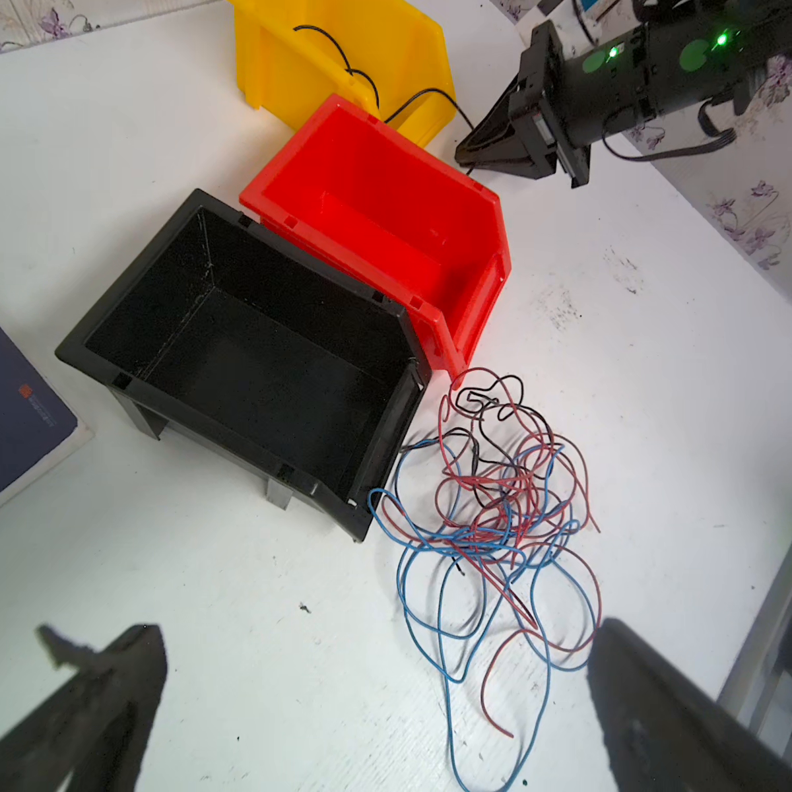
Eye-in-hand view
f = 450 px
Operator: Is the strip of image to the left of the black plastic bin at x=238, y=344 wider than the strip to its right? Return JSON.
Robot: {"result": "no"}
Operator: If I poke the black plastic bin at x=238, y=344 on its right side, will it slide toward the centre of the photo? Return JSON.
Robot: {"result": "no"}
